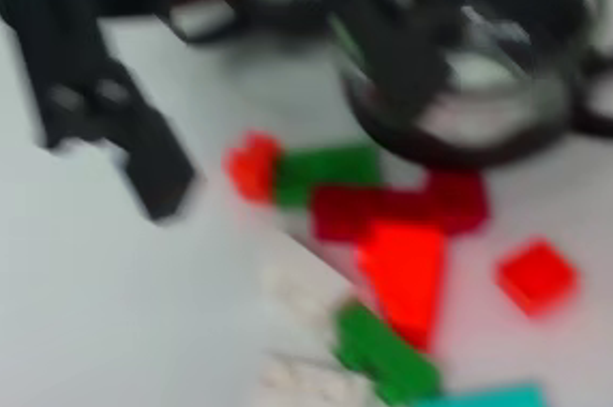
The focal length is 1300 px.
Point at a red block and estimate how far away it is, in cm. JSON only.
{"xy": [539, 275], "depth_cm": 35.3}
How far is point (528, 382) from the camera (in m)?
0.347
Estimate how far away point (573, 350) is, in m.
0.350
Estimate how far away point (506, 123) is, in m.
0.372
